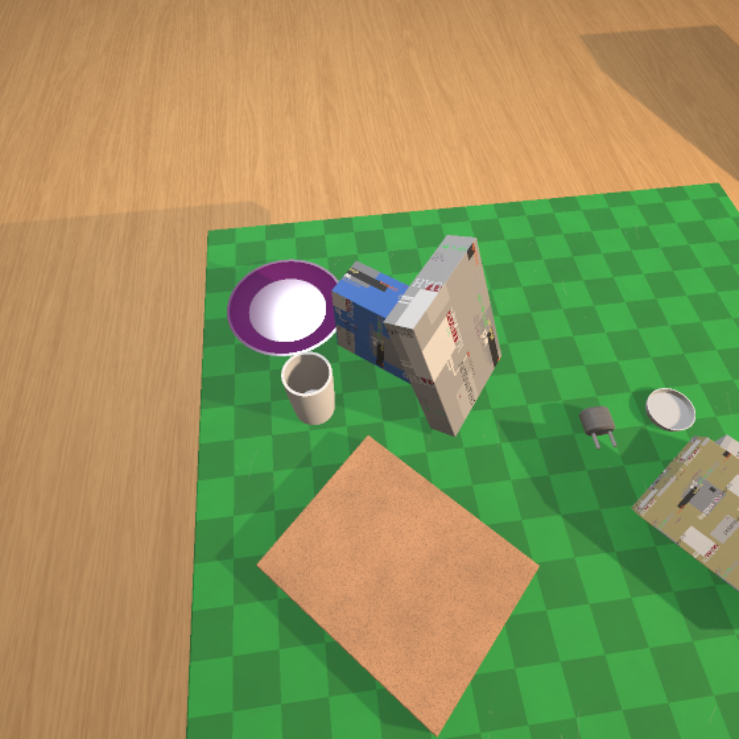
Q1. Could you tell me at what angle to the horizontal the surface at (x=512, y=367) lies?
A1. 0 degrees

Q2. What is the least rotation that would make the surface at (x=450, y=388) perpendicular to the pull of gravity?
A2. 67 degrees

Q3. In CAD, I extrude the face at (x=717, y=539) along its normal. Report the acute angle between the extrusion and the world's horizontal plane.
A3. 60 degrees

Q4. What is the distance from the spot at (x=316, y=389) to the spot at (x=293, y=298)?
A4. 14 centimetres

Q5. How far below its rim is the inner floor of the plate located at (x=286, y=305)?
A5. 1 centimetre

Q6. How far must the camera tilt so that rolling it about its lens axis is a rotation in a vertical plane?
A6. 61 degrees

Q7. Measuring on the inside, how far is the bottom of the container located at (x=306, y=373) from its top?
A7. 8 centimetres

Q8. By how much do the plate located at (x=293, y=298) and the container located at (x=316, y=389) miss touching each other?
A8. 4 centimetres

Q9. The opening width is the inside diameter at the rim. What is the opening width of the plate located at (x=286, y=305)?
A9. 15 centimetres

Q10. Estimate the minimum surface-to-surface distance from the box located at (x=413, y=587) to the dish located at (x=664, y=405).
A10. 23 centimetres

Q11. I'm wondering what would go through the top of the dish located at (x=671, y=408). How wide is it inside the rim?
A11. 5 centimetres

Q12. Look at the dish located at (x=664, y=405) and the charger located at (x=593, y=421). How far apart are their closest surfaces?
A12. 5 centimetres

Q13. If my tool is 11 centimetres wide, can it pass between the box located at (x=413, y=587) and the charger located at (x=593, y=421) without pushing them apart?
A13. Yes

